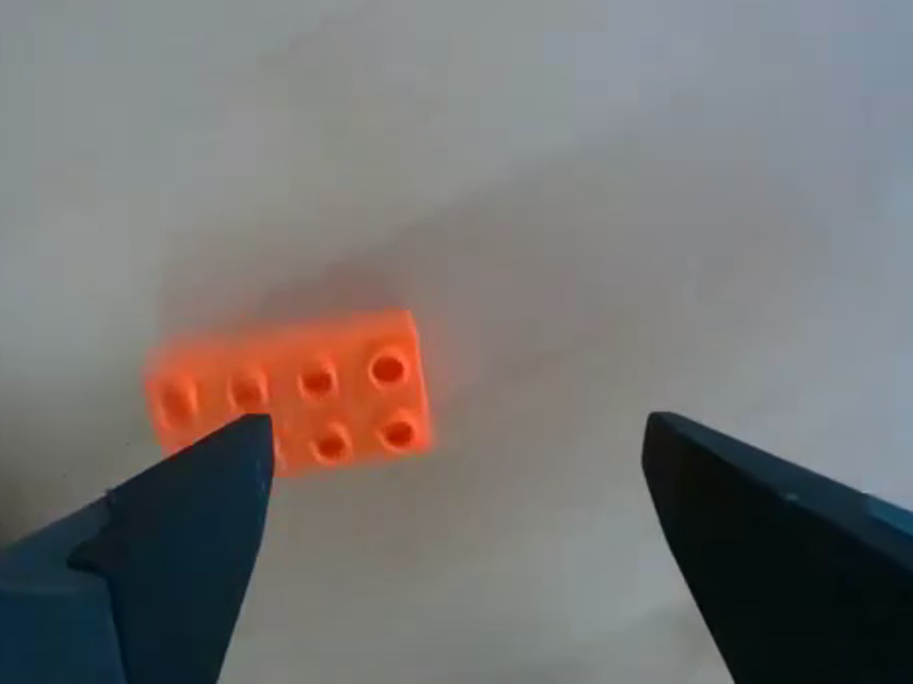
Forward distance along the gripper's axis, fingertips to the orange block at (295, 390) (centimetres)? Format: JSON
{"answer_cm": 4.1}
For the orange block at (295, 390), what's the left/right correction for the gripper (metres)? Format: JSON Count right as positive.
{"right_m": -0.032}
